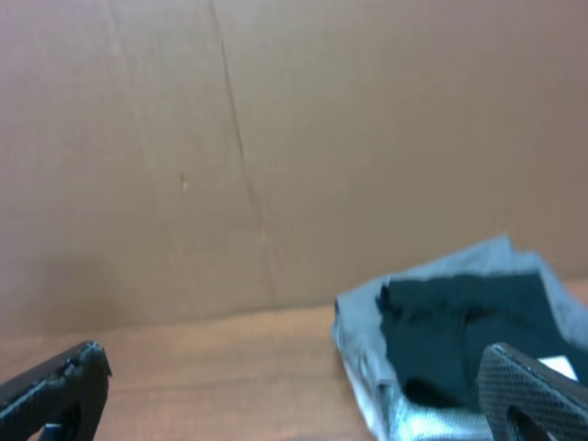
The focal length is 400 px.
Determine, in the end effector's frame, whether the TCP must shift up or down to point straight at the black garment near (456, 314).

down

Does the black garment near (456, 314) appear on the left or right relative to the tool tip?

right

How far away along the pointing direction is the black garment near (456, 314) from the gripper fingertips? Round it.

approx. 0.28 metres

